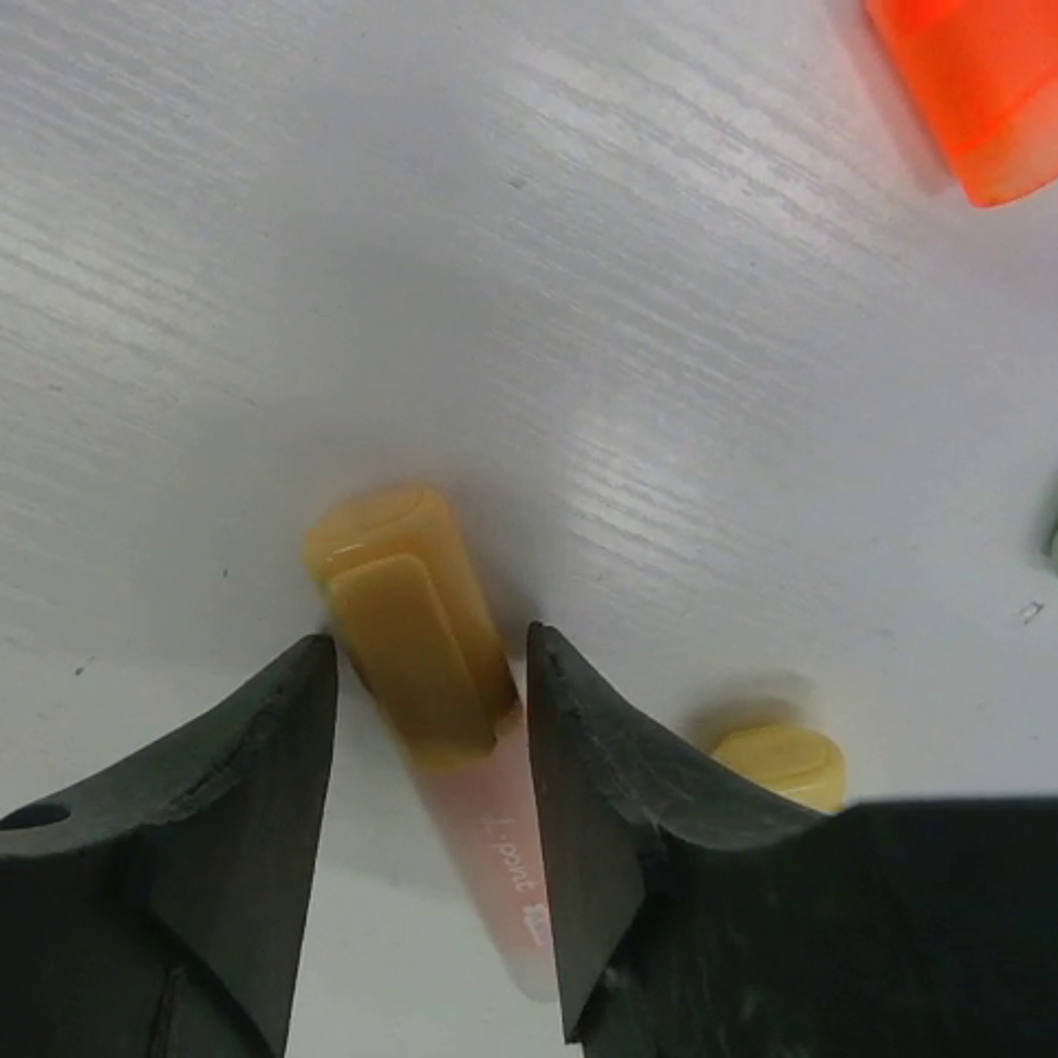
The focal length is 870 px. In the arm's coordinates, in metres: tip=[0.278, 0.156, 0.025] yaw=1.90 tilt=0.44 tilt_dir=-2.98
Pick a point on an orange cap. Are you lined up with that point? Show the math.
Orange cap: pixel (1026, 87)
Spot straight below the gripper: (429, 647)
Gap right in the picture ≈ 0.074 m
Gap up in the picture ≈ 0.084 m
Picture right, in the arm's axes = (cos(yaw), sin(yaw)) = (cos(1.90), sin(1.90)) = (-0.323, 0.946)
Picture up, in the arm's axes = (-sin(yaw), cos(yaw)) = (-0.946, -0.323)
Move = gap right · picture right + gap up · picture up = 0.074 · (-0.323, 0.946) + 0.084 · (-0.946, -0.323) = (-0.103, 0.043) m
Target = tip + move = (0.278, 0.156) + (-0.103, 0.043) = (0.175, 0.199) m
Length of the move = √((-0.103)² + 0.043²) = 0.112 m
Lined up (within 0.02 m)? 0.112 ≥ 0.02, so no
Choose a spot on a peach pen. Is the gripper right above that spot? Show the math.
Peach pen: pixel (384, 556)
Spot straight below the gripper: (429, 647)
Gap right in the picture ≈ -0.006 m
Gap up in the picture ≈ 0.022 m
Picture right, in the arm's axes = (cos(yaw), sin(yaw)) = (cos(1.90), sin(1.90)) = (-0.323, 0.946)
Picture up, in the arm's axes = (-sin(yaw), cos(yaw)) = (-0.946, -0.323)
Move = gap right · picture right + gap up · picture up = -0.006 · (-0.323, 0.946) + 0.022 · (-0.946, -0.323) = (-0.019, -0.013) m
Target = tip + move = (0.278, 0.156) + (-0.019, -0.013) = (0.259, 0.143) m
Length of the move = √((-0.019)² + (-0.013)²) = 0.023 m
Lined up (within 0.02 m)? 0.023 ≥ 0.02, so no
